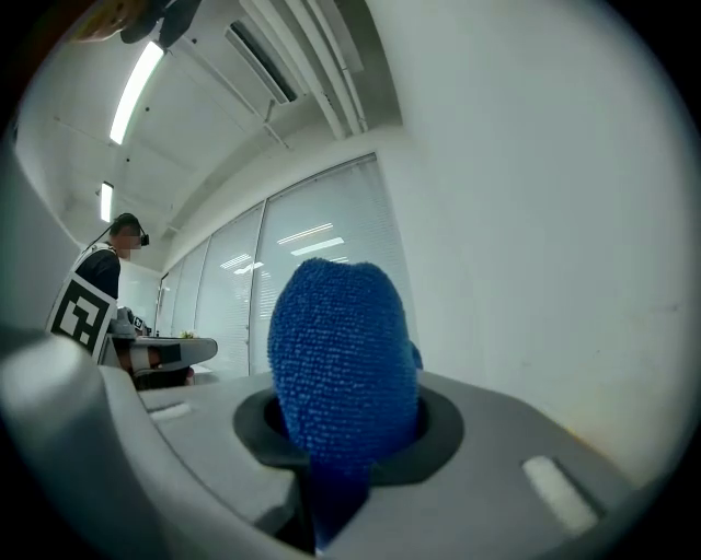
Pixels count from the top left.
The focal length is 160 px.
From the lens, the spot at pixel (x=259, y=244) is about 1253 mm away.
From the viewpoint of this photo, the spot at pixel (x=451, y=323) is 624 mm away.
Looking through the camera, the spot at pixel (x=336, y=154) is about 1195 mm away.
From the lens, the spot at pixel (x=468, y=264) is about 605 mm away.
